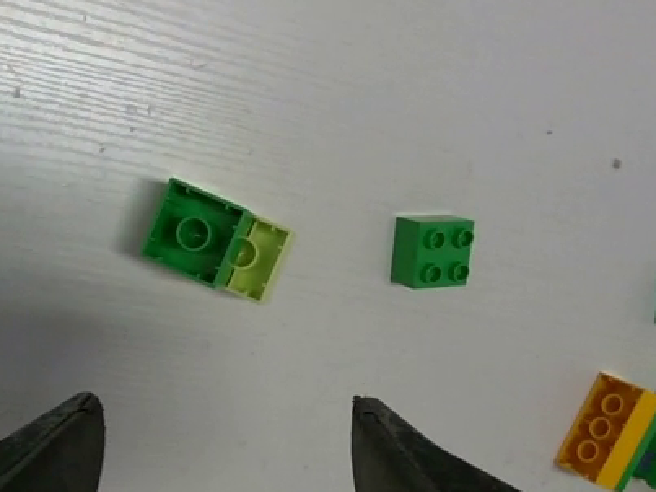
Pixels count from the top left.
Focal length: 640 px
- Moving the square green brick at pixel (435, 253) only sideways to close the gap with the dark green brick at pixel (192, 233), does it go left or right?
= left
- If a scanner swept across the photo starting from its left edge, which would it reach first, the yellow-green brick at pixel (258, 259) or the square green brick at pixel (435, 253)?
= the yellow-green brick
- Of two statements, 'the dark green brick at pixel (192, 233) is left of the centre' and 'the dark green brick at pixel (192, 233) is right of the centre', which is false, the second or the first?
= the second
